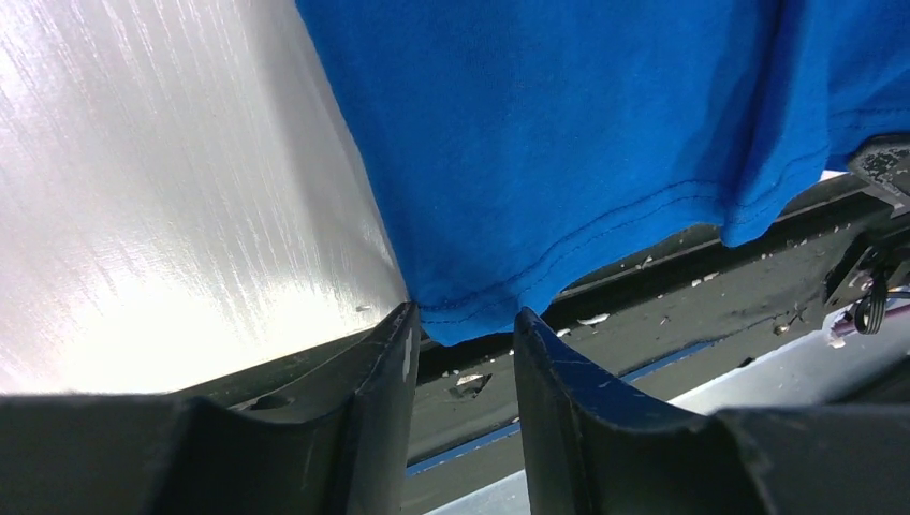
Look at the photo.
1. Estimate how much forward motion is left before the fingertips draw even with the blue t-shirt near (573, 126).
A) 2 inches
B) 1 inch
B
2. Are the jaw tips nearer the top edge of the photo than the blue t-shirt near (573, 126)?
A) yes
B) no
B
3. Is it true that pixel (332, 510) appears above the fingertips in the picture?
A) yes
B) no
B
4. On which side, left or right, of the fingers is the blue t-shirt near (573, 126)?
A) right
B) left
A
